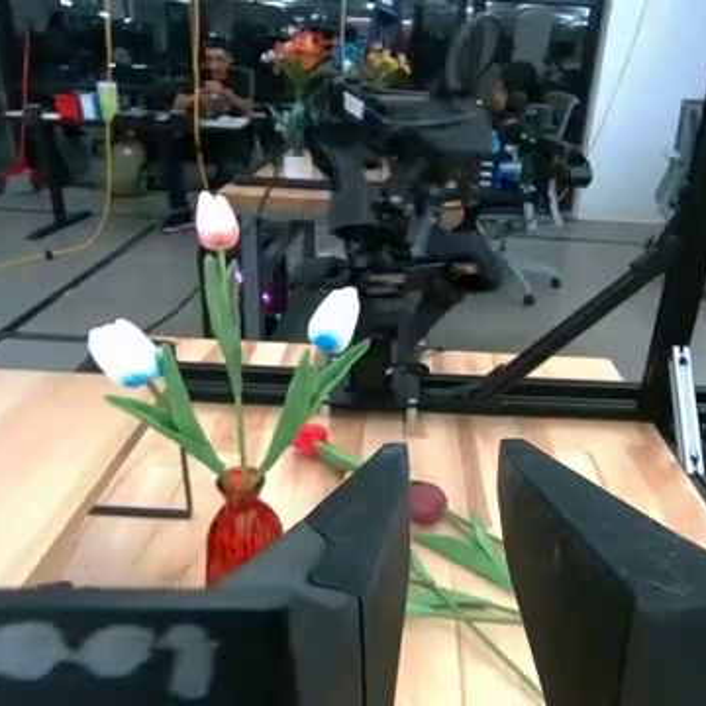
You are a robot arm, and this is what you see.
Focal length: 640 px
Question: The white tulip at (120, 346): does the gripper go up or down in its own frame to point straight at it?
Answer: Down

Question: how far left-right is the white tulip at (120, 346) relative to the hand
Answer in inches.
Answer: 7.7 in to the left

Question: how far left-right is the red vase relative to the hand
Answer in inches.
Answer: 5.1 in to the left

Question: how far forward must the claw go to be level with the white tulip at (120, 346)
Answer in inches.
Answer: Approximately 11.6 in

